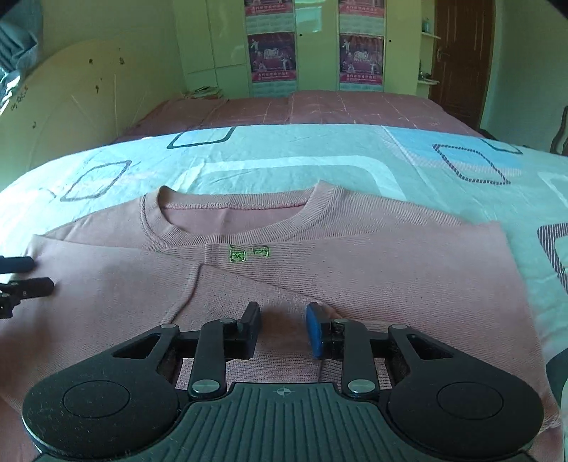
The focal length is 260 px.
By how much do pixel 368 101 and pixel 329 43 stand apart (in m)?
0.897

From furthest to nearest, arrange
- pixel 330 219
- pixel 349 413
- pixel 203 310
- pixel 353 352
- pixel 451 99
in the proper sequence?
pixel 451 99 > pixel 330 219 > pixel 203 310 > pixel 353 352 > pixel 349 413

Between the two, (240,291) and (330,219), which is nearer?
(240,291)

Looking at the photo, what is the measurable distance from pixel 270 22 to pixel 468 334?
2.340m

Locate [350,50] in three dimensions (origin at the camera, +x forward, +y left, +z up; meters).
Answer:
(1.700, -0.546, 1.605)

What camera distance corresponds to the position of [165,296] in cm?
17.4

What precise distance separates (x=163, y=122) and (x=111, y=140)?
320mm

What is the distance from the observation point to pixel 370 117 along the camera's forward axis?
3.524ft

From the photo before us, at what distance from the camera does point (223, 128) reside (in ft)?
1.344

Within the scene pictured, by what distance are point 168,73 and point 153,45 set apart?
308mm

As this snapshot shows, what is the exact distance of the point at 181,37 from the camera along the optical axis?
1.606 meters

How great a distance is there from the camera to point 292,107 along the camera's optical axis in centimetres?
128.2

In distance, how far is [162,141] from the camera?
0.400 meters

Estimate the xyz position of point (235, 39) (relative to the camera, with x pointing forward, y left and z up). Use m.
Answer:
(1.666, 0.402, 1.692)

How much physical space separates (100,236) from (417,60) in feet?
8.362

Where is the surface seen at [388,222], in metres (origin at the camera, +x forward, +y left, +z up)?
(0.215, -0.090, 0.020)

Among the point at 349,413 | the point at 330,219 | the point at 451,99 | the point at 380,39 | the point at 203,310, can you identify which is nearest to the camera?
the point at 349,413

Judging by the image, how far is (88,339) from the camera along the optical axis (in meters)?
0.144

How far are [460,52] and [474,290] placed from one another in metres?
3.199

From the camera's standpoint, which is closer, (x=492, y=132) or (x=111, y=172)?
(x=111, y=172)

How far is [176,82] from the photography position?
1748 mm

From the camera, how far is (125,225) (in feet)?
0.766

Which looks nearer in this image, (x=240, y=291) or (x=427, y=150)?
(x=240, y=291)
